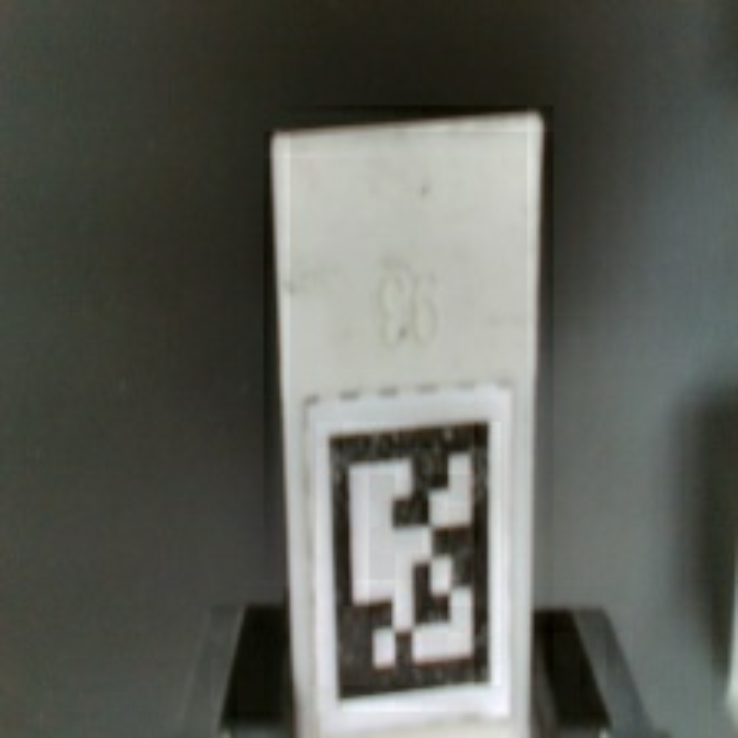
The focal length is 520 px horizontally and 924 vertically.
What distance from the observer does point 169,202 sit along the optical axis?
0.104m

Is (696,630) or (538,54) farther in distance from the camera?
(696,630)

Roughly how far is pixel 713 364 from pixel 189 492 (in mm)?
114

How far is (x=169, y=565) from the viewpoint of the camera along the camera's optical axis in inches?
4.65

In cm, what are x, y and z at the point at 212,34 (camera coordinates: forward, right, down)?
(9.9, -3.1, -3.5)

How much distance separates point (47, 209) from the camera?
10.4 cm

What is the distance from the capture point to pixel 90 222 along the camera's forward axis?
4.12 inches

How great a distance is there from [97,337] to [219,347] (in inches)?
0.96

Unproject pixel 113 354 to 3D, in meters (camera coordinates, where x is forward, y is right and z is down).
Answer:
(0.108, -0.054, -0.001)

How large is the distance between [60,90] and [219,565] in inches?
2.49

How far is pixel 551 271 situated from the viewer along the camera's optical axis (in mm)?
107

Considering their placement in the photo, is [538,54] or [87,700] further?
[87,700]

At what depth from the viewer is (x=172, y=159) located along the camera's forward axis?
0.103 m

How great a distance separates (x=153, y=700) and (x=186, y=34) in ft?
0.277

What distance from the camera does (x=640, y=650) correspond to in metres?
0.123

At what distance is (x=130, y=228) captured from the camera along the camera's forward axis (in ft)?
0.344

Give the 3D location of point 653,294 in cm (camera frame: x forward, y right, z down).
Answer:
(10.8, 5.8, -0.8)

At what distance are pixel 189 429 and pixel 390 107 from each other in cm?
5.7

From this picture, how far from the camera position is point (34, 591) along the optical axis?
0.118 m
